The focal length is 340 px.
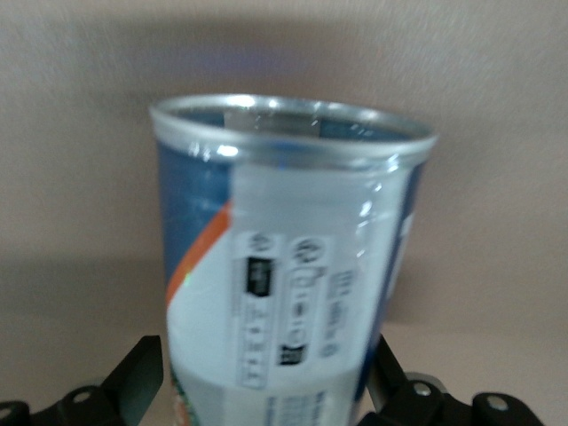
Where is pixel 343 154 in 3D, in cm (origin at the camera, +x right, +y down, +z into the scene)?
(1.4, -1.5, 8.4)

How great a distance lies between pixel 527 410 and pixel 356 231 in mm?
69

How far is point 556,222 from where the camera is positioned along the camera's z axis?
139mm

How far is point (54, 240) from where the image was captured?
0.500 ft

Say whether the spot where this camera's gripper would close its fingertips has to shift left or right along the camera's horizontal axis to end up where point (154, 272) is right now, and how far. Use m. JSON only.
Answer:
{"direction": "left", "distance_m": 0.049}

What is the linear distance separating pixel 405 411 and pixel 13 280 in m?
0.178

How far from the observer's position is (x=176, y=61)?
12.0cm

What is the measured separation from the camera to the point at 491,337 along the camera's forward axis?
164mm

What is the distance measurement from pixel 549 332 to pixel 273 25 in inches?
7.18

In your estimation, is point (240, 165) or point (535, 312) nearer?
point (240, 165)

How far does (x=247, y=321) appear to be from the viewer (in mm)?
92

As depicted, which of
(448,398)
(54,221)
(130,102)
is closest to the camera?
(448,398)

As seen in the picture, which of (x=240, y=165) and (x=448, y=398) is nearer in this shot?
(x=240, y=165)

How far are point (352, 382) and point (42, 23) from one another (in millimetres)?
160

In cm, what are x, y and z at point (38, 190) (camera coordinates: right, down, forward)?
(-10.4, -1.0, 14.2)

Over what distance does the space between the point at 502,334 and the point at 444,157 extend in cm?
9.7

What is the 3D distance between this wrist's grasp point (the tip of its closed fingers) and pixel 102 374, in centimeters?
9.7

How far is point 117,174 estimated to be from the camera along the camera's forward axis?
0.138m

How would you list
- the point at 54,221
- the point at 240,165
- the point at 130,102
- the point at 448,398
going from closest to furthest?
the point at 240,165
the point at 448,398
the point at 130,102
the point at 54,221

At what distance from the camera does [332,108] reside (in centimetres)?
12.2

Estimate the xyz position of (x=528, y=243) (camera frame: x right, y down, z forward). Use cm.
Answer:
(10.2, 1.2, 14.3)

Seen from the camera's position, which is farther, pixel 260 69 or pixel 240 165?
pixel 260 69

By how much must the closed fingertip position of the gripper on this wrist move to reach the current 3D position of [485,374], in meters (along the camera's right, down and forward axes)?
(0.113, 0.023, 0.011)

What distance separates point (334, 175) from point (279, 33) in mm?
62

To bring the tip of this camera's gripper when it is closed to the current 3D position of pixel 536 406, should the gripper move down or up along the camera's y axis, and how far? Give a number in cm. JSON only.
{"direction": "down", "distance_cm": 4.3}

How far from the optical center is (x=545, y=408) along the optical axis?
182 mm

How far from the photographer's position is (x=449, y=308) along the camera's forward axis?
15.8 cm
